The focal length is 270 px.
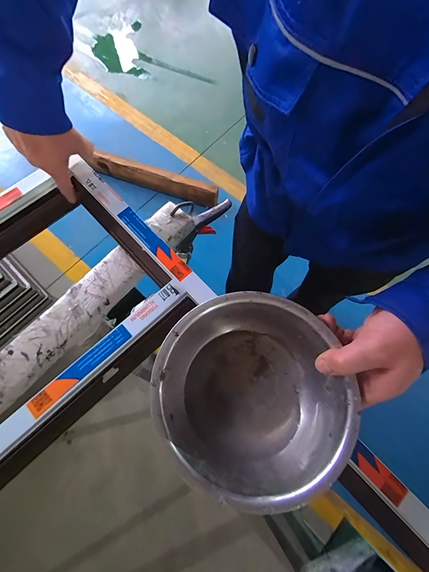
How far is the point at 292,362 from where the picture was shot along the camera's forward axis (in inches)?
13.08

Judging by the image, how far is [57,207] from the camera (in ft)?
1.64

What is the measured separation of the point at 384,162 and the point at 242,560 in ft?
4.88

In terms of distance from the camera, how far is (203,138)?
5.294ft

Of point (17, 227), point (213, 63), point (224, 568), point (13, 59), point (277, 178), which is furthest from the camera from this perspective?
point (213, 63)

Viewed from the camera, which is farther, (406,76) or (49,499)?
(49,499)

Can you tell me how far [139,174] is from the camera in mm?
1436

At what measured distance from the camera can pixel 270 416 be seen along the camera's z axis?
1.044 ft

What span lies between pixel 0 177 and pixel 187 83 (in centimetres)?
126.6

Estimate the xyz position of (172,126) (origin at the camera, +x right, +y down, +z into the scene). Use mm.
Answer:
(-253, -969, 1652)

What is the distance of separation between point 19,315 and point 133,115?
52.35 inches

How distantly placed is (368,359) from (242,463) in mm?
170

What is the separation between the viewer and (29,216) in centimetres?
48.7

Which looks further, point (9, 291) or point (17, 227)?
point (9, 291)

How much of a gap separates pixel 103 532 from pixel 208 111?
213.4cm

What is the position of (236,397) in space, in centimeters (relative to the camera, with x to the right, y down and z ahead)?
(2.7, 13.6, 33.1)

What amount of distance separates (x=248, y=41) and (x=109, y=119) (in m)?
1.90

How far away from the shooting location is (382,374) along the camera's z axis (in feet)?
0.81

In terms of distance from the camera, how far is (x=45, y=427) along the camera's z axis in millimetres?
383

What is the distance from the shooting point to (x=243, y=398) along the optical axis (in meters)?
0.33

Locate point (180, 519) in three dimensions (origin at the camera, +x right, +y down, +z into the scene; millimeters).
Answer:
(-124, 853, 992)

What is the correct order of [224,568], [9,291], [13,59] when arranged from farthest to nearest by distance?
[224,568] → [9,291] → [13,59]

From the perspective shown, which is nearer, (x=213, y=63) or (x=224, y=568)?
(x=224, y=568)
